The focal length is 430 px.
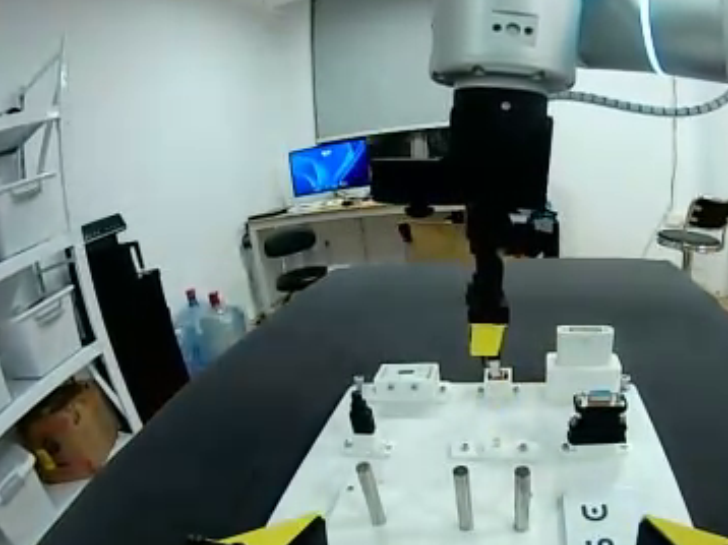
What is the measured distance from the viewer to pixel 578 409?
0.749 feet

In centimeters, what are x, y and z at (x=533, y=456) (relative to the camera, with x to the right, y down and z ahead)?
(10.7, 11.8, 24.2)

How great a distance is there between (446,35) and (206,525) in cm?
34.2

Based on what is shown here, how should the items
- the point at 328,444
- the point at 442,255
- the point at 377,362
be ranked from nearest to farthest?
1. the point at 328,444
2. the point at 377,362
3. the point at 442,255

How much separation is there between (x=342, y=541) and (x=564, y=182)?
2997mm

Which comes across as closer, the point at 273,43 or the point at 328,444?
the point at 328,444

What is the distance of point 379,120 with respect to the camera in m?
3.258

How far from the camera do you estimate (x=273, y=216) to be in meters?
2.818

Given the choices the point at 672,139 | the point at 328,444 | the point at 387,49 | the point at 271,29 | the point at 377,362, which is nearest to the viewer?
the point at 328,444

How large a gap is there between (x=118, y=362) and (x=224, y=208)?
1.341m

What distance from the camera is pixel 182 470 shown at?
30.8 cm

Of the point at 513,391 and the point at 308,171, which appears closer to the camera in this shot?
the point at 513,391

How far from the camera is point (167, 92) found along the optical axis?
2142mm

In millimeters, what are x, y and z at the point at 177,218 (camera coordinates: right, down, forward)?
(-1072, -346, 2287)

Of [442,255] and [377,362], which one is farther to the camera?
[442,255]

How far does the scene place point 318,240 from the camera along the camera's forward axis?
322.9cm

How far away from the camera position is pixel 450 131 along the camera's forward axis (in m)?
0.253

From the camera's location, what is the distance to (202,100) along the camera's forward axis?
94.01 inches

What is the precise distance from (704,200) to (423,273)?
1800mm

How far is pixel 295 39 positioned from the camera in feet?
10.256

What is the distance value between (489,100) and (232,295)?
8.623ft

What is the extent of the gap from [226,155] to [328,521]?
2.714 meters

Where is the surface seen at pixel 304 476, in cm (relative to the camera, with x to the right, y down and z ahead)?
(-4.7, 13.6, 27.0)
